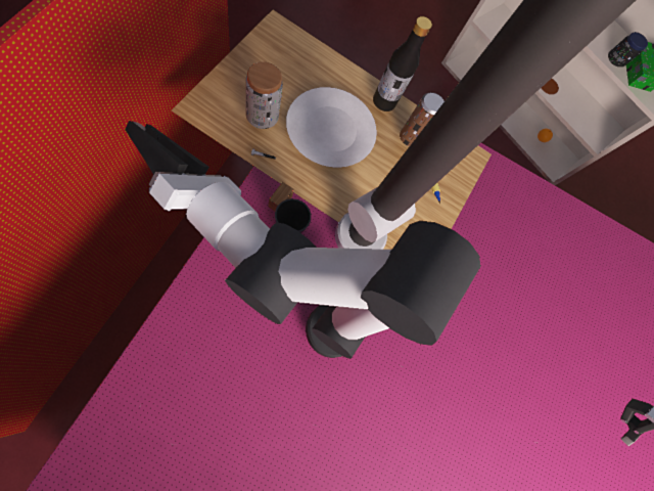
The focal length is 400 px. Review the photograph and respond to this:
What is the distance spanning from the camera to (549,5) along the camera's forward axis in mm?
288

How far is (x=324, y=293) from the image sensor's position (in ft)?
1.326

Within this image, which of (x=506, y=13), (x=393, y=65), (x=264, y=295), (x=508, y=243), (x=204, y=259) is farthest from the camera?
(x=506, y=13)

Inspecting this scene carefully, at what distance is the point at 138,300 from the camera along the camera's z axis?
4.668 feet

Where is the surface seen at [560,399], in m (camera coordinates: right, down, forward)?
(0.483, 0.318, 0.828)

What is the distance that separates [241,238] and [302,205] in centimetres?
32.4

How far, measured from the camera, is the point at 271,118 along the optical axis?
2.791ft

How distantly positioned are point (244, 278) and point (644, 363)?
94.9 centimetres

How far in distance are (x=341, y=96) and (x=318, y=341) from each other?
564mm

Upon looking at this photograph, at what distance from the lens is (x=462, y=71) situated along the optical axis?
2.026 meters

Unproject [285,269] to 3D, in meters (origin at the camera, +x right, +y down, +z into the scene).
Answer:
(-0.044, 0.025, 0.424)

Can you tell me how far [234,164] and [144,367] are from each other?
3.615 ft

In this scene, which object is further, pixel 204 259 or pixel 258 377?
pixel 204 259

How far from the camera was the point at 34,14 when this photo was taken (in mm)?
565

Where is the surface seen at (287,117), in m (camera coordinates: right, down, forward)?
(-0.088, -0.285, 0.890)

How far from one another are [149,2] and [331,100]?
1.337 ft

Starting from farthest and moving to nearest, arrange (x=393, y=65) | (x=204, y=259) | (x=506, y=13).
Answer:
(x=506, y=13)
(x=393, y=65)
(x=204, y=259)

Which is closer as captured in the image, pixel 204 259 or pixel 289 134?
pixel 204 259

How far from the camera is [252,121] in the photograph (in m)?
0.861

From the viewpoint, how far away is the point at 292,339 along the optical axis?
0.762 meters

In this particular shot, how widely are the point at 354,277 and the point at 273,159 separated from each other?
1.785 ft

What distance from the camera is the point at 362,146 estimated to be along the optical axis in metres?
0.908
